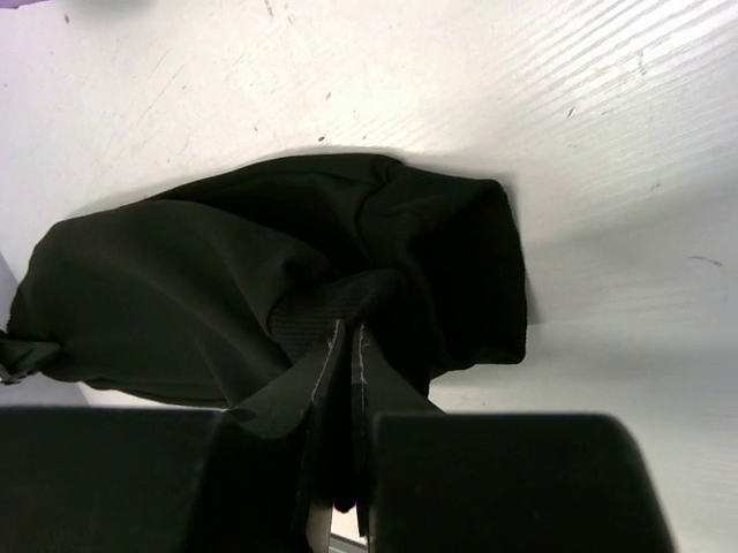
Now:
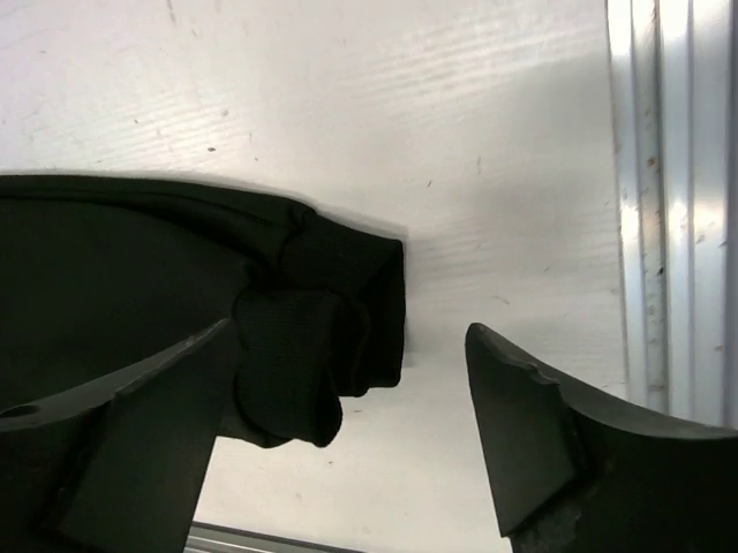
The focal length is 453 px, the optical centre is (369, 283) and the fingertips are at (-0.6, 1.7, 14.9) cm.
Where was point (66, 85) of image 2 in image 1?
[202, 112]
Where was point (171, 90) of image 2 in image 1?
[278, 87]
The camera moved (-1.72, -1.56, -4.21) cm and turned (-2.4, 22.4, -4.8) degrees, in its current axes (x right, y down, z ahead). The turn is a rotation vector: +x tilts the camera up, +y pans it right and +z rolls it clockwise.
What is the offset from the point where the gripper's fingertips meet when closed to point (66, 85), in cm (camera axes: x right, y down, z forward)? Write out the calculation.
In image 1: (202, 112)
Lens distortion: small
Without the rotation = (202, 112) rotated by (2.4, -22.4, 4.8) degrees = (-32, 14)
Parallax in x = -32 - 66 = -98 px
Pixels from centre = -32 - 369 = -401 px
Depth = (focal length * move right - pixels from centre * move ahead) / parallax = (453 * (-1.72) - (-401) * (-4.21)) / (-98) = (-779.16 - 1688.21) / (-98) = -2467.37 / (-98) = 25.2 cm
Right of the camera ≈ -17.1 cm
Down from the camera ≈ -11.2 cm
Offset = (right, down, depth) - fingertips = (-17.1, -11.2, 25.2) - (-0.6, 1.7, 14.9) = (-16.5, -12.9, 10.3) cm
Between the fingers? no
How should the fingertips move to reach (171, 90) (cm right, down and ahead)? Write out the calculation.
In image 1: (278, 87)
Lens distortion: small
Without the rotation = (278, 87) rotated by (2.4, -22.4, 4.8) degrees = (85, 11)
Parallax in x = 85 - 171 = -86 px
Pixels from centre = 85 - 369 = -284 px
Depth = (focal length * move right - pixels from centre * move ahead) / parallax = (453 * (-1.72) - (-284) * (-4.21)) / (-86) = (-779.16 - 1195.64) / (-86) = -1974.8 / (-86) = 23.0 cm
Right of the camera ≈ -10.2 cm
Down from the camera ≈ -9.9 cm
Offset = (right, down, depth) - fingertips = (-10.2, -9.9, 23.0) - (-0.6, 1.7, 14.9) = (-9.6, -11.6, 8.1) cm
Between the fingers? no
